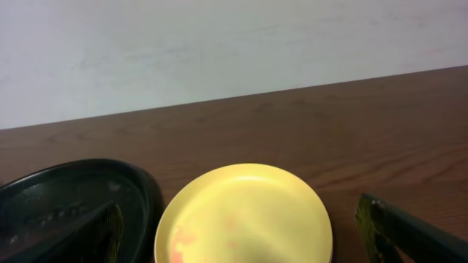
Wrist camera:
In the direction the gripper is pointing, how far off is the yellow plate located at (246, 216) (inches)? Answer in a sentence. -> The remaining forward travel before the fingers are even with the yellow plate located at (246, 216) is 5.8 in.
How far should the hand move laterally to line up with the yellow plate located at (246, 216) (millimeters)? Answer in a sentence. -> The lateral offset of the yellow plate located at (246, 216) from the gripper fingertips is 16 mm right.
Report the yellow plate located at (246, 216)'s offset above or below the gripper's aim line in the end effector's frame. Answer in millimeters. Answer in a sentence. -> The TCP, moving up or down in gripper coordinates to center on the yellow plate located at (246, 216), needs to go 144 mm down.
